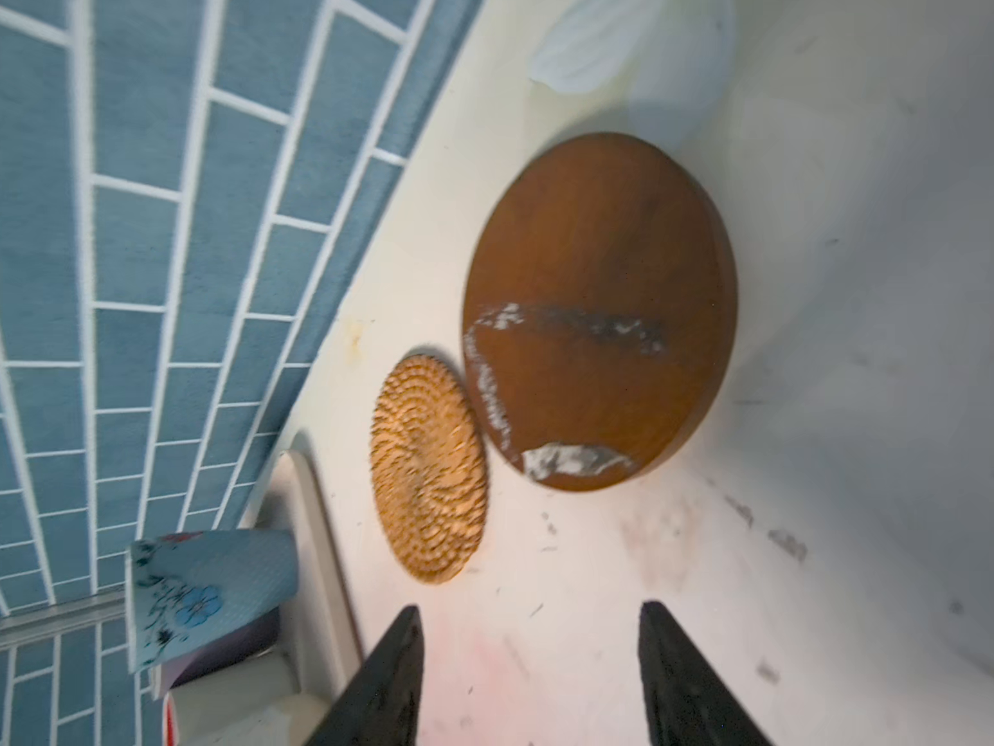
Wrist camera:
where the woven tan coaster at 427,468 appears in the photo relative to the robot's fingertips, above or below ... Above.
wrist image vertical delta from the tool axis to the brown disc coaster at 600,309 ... Up: 4.4 cm.
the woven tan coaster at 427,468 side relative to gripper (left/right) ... Left.
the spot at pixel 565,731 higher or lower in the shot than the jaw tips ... Lower.
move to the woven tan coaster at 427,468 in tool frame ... Left: 4.8 cm, down: 4.9 cm, forward: 11.4 cm.
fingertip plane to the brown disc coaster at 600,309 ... 6.9 cm.
